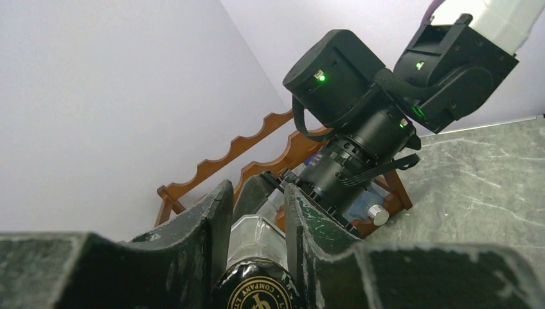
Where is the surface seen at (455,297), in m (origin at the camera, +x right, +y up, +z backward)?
(0.020, -0.016, -0.030)

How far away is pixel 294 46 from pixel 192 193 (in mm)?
499

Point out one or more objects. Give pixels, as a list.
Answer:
- glass (258, 239)

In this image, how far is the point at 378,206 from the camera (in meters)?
0.520

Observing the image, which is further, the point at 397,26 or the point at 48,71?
the point at 397,26

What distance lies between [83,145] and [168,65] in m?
0.281

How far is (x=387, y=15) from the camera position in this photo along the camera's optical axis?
2.035 ft

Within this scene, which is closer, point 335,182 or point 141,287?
point 141,287

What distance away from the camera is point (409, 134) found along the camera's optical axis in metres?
0.250

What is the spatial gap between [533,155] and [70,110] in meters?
0.883

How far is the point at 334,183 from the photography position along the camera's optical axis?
0.242 meters

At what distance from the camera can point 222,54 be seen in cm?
82.2

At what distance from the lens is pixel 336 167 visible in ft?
0.804

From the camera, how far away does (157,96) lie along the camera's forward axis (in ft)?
2.244

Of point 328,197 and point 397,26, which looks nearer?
point 328,197

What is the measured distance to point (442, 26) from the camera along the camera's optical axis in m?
0.226

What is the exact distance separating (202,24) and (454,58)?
73.7 cm

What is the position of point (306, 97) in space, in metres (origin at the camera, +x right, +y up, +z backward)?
(0.030, 0.050, -0.237)
